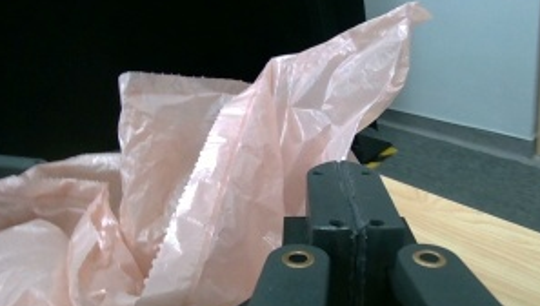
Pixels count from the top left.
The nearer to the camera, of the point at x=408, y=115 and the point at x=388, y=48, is the point at x=388, y=48.
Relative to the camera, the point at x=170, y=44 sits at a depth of 1.4 metres.
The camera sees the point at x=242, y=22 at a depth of 1.6 metres.
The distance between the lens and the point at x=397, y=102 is 1.9 metres.
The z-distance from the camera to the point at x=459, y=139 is 1.7 metres.
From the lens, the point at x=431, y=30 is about 1.5 metres away.
